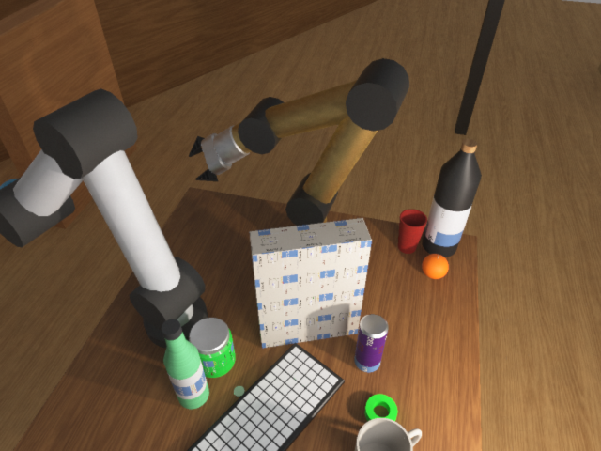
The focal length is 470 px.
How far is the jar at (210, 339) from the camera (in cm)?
93.2
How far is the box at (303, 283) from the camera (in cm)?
87.2
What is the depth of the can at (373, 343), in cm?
87.0
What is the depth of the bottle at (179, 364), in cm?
76.5
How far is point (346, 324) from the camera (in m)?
0.974
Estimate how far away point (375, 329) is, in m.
0.858
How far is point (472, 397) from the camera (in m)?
0.903
